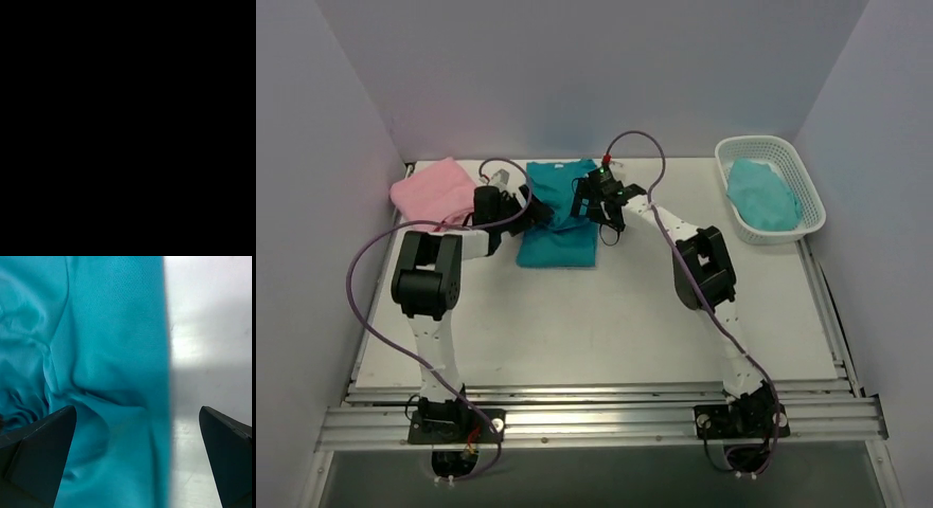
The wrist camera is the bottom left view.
**Who's farther from the camera here, the spot at pixel (19, 451) or the shirt seen at (102, 350)?
Options: the spot at pixel (19, 451) | the shirt seen at (102, 350)**
the shirt seen at (102, 350)

**Who's farther from the camera here, the spot at pixel (24, 489) or the spot at pixel (18, 279)?
Options: the spot at pixel (24, 489) | the spot at pixel (18, 279)**
the spot at pixel (18, 279)

**Who's farther from the camera here, the spot at pixel (195, 407) or the spot at pixel (99, 467)?
Options: the spot at pixel (195, 407) | the spot at pixel (99, 467)**
the spot at pixel (99, 467)

**Looking at this photo, what's the depth of the spot at pixel (170, 427)?
Options: 35.7 centimetres | 25.0 centimetres | 50.9 centimetres | 17.5 centimetres**
17.5 centimetres

**What depth does the camera see the spot at pixel (42, 297) at?
Options: 18.5 centimetres | 9.3 centimetres**
18.5 centimetres

**how far is it the shirt seen at (102, 350) to the spot at pixel (24, 489)
Options: 11.7 centimetres | 3.0 centimetres | 5.9 centimetres | 1.5 centimetres**
11.7 centimetres

